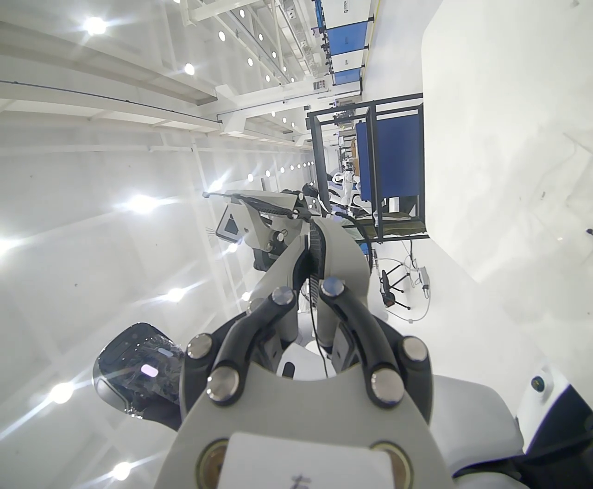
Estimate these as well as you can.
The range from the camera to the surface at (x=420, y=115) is 1.451 meters.
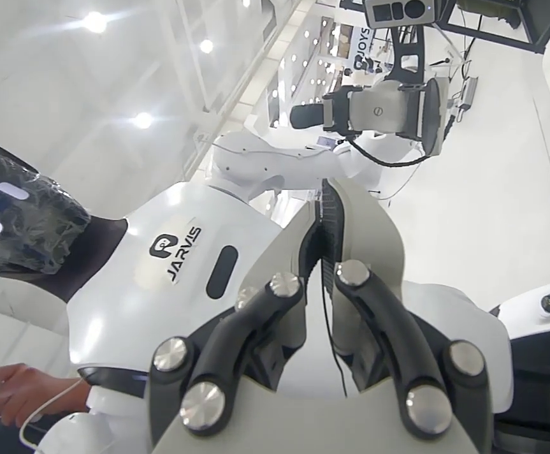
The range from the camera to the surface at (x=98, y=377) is 0.397 meters.
